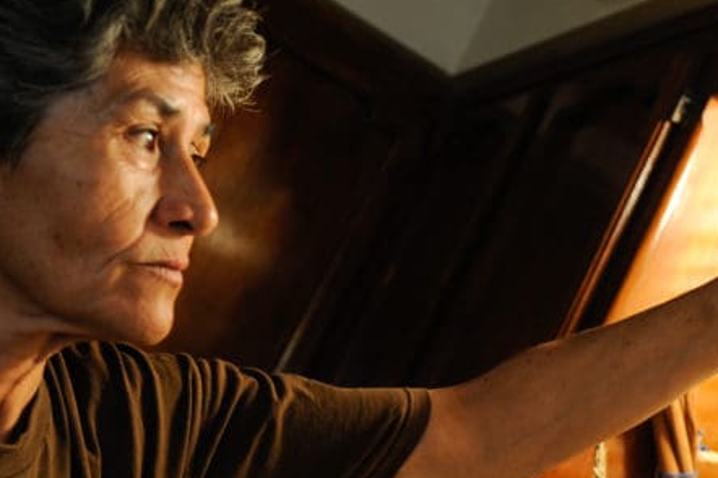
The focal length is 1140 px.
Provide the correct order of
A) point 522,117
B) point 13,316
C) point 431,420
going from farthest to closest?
1. point 522,117
2. point 431,420
3. point 13,316

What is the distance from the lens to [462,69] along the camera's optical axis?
263 centimetres

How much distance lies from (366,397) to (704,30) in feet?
3.24

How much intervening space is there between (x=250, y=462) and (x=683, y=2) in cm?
116

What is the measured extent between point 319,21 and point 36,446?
1773 mm

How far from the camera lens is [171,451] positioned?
103 centimetres

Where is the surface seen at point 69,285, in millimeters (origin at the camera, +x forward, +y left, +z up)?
(900, 230, -37)

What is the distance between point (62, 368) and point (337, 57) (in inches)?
64.8

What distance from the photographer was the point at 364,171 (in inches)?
101

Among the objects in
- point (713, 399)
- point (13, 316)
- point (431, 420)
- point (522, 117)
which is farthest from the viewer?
point (522, 117)

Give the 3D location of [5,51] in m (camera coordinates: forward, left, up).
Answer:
(0.91, 0.28, 0.15)

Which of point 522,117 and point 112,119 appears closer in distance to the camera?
point 112,119

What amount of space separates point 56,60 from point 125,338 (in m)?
0.23

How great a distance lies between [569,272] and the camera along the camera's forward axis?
172 cm

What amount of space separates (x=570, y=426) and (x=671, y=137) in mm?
719

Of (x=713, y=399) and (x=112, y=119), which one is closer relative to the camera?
(x=112, y=119)

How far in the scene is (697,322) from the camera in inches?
41.6

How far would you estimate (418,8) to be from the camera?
8.61ft

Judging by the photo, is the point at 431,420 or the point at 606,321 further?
the point at 606,321

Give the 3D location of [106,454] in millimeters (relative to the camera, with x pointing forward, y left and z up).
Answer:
(994, 223, -190)

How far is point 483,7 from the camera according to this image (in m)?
2.67

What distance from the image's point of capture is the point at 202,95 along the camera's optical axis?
1.02 m

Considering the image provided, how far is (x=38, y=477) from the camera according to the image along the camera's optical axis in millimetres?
904
